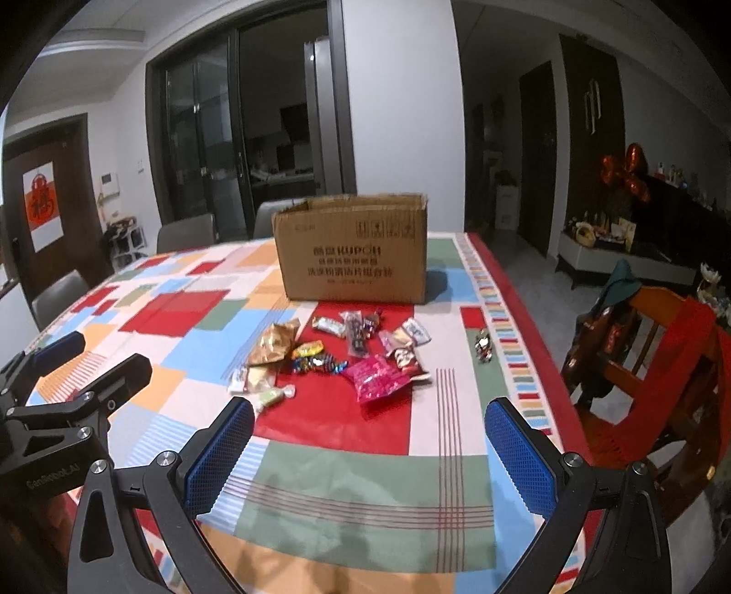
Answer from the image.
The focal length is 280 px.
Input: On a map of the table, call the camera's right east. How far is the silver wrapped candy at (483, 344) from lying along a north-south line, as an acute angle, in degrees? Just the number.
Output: 15
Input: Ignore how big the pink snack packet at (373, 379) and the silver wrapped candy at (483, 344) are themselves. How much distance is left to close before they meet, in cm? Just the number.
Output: 10.0
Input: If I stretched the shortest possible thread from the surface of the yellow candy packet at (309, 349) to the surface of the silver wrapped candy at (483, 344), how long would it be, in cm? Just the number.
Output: 18.8
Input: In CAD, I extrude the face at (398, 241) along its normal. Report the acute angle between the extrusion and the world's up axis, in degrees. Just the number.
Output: 89
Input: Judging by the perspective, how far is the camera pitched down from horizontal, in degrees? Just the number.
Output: 29
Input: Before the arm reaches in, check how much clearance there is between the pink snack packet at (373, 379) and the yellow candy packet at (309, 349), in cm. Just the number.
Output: 4.8
